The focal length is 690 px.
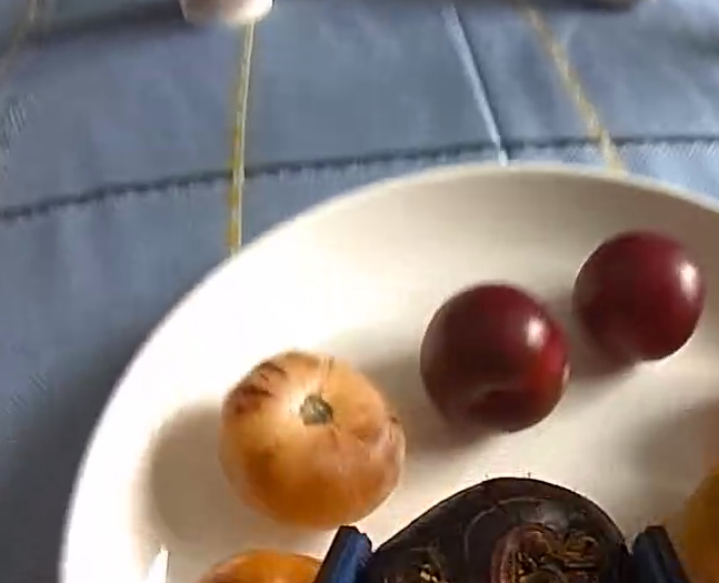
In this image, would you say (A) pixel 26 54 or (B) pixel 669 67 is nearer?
(B) pixel 669 67

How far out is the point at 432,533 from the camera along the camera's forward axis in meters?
0.105

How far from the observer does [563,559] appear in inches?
3.91

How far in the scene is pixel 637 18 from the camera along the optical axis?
0.359 meters

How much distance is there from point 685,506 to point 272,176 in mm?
198

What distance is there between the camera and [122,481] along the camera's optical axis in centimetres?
15.7

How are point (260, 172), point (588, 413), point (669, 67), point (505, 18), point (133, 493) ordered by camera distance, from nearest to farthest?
point (133, 493) → point (588, 413) → point (260, 172) → point (669, 67) → point (505, 18)

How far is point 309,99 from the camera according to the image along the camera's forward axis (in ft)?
1.012

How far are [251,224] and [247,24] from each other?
0.163 meters

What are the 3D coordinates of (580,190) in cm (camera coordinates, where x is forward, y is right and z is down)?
(21.3, 7.0, -3.4)

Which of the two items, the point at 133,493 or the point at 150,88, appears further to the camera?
the point at 150,88

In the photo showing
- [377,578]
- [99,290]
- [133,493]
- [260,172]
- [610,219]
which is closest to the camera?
[377,578]

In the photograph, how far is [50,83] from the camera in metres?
0.339

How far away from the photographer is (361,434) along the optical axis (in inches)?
6.21

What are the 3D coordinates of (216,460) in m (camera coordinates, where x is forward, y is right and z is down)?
(0.175, -0.039, 0.043)

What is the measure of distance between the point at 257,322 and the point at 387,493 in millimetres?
61

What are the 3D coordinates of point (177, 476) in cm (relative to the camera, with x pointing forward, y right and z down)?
(16.8, -4.8, 4.6)

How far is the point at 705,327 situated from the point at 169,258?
190 mm

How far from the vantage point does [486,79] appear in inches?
12.35

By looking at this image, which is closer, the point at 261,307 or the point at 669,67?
the point at 261,307

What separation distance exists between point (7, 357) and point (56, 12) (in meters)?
0.276

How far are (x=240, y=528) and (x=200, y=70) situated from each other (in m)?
0.244

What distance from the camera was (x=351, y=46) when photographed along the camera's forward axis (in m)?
0.338
